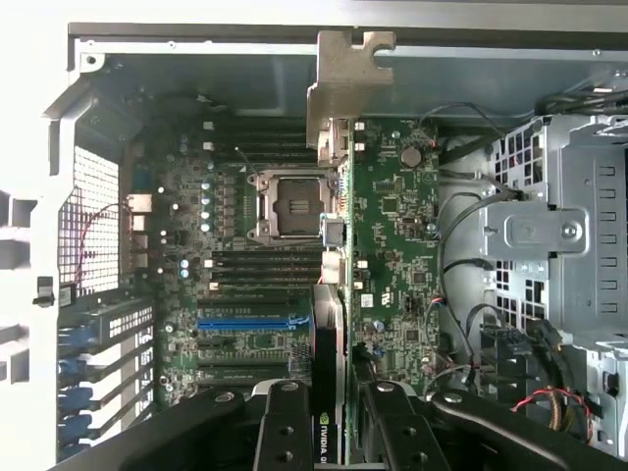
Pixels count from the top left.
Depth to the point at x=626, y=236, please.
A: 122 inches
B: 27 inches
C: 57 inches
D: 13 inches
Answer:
D
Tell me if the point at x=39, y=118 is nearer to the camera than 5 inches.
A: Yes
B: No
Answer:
B
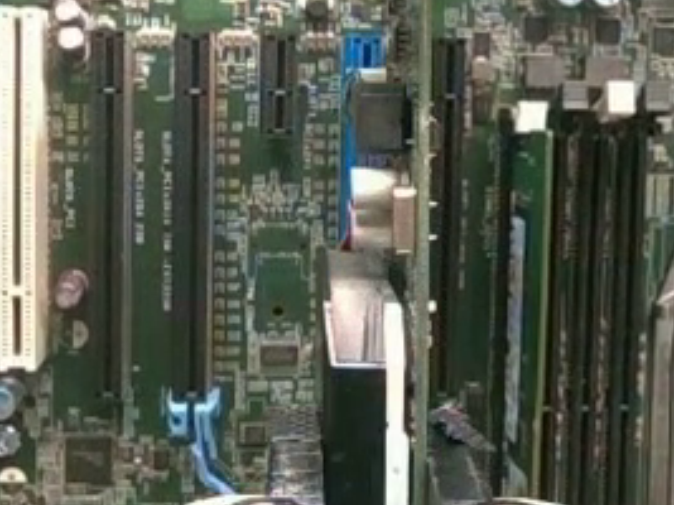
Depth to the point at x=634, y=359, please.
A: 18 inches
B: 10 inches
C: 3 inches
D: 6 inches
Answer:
B
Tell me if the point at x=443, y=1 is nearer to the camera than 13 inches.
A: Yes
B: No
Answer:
A
